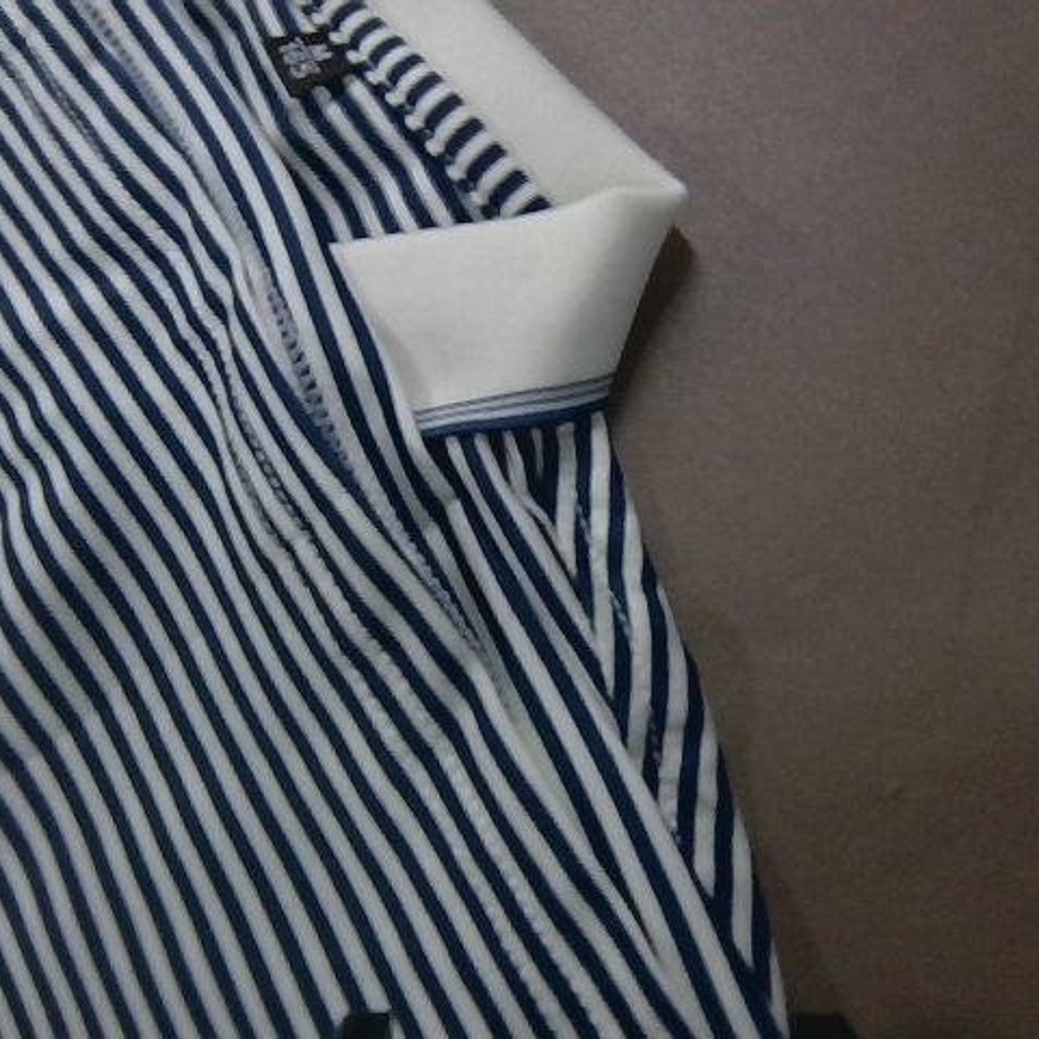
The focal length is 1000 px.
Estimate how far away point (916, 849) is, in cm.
15.3
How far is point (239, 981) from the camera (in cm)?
16.6
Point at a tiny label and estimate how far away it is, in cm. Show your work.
Location: (310, 63)
Endpoints: (278, 70), (331, 45)
Size in pixels = √((331 − 278)² + (70 − 45)²) = 59 px
True size ≈ 1.2 cm
Depth = focal length × true size ÷ size in pixels = 1000 × 1.2 ÷ 59 = 20.3 cm
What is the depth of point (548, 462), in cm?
17.6
